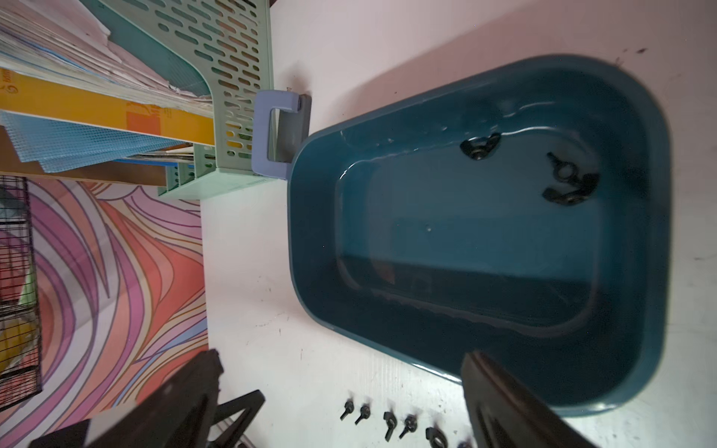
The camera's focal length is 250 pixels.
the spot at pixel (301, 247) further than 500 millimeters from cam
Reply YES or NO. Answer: NO
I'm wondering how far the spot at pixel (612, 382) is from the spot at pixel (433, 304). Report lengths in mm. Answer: 119 millimeters
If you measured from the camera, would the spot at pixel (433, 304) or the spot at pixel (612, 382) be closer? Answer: the spot at pixel (612, 382)
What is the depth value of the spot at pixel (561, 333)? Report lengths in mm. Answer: 166 millimeters
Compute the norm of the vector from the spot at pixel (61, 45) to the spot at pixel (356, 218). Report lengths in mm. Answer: 314 millimeters
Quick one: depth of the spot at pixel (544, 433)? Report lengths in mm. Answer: 54 millimeters
